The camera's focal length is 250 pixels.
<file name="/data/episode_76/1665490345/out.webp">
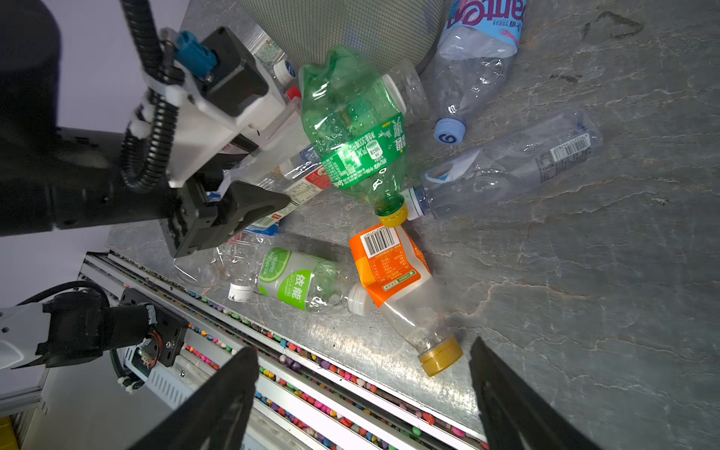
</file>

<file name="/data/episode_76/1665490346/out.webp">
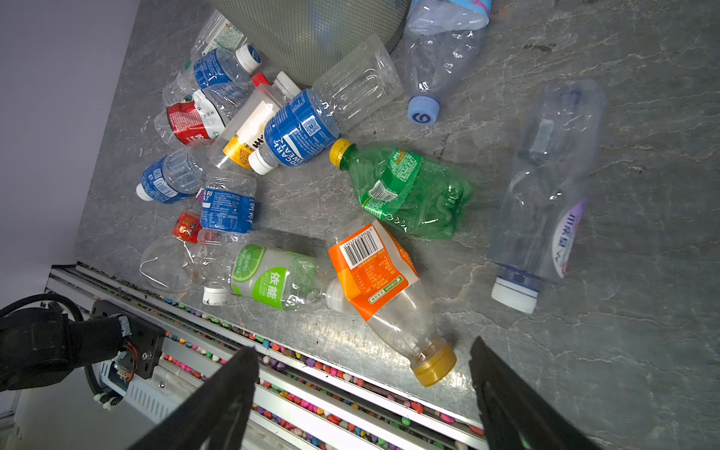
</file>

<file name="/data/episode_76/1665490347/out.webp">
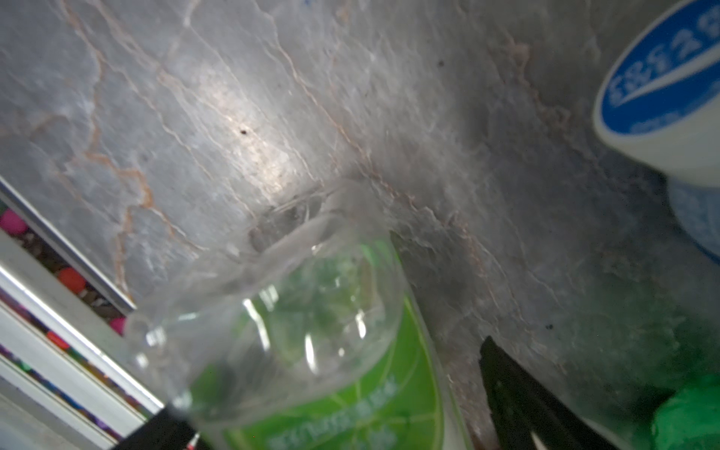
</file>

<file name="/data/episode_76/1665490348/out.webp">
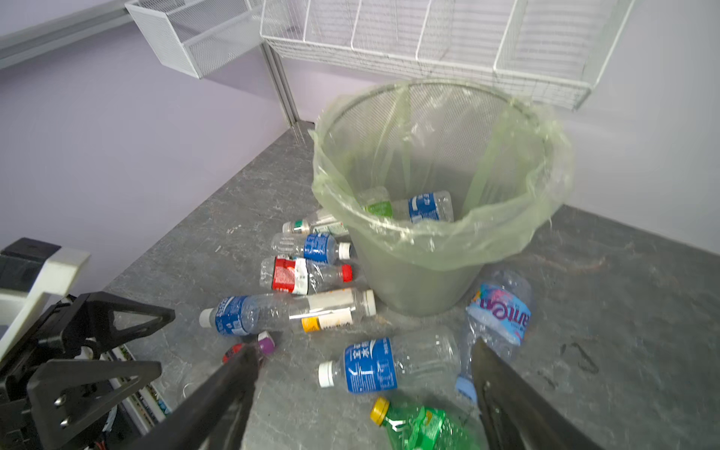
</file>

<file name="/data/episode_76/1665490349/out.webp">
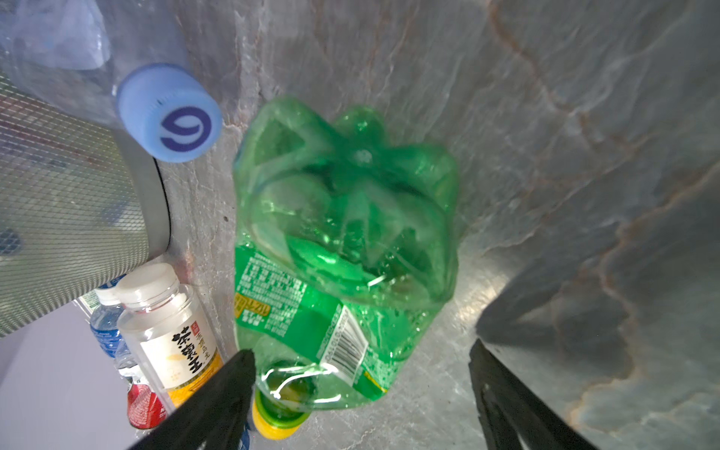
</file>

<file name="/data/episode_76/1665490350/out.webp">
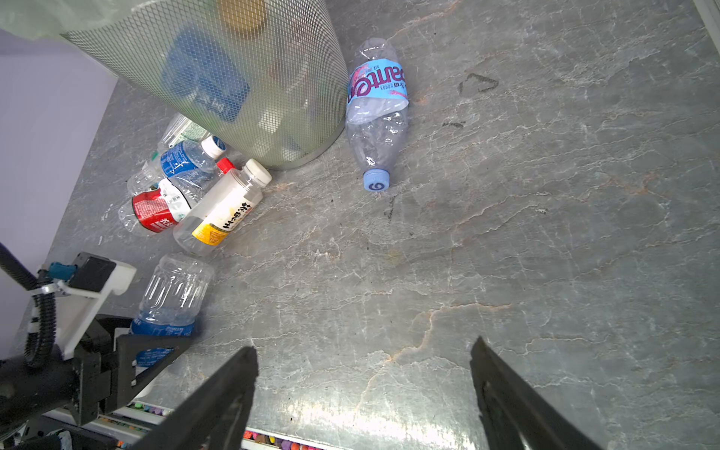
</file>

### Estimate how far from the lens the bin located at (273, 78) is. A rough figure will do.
260 mm

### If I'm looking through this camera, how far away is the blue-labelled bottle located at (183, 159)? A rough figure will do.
398 mm

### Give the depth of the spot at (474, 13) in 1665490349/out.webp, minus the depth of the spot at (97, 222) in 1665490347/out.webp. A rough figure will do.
-32 mm

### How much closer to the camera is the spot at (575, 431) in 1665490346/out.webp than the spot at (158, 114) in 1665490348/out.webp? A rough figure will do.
535 mm

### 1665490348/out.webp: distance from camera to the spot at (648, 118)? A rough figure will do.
399 mm

